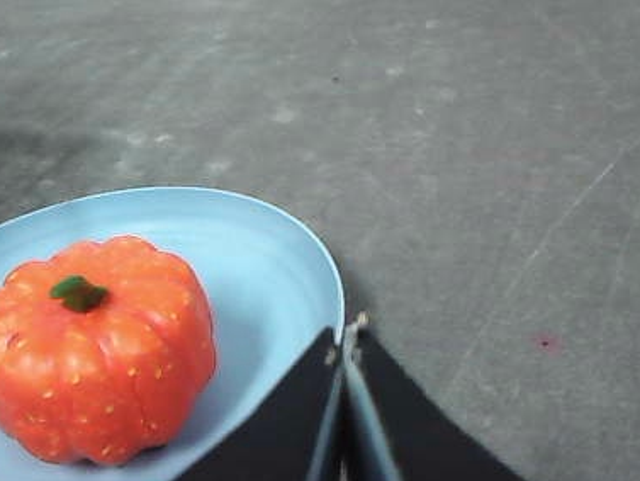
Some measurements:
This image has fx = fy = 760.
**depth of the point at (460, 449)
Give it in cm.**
roughly 9 cm

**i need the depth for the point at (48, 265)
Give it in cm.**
roughly 28 cm

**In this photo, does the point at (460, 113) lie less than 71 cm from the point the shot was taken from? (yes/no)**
yes

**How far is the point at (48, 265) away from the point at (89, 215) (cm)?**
roughly 10 cm

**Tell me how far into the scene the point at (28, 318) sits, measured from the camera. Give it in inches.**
roughly 10 in

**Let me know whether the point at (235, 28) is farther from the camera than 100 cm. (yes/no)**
no

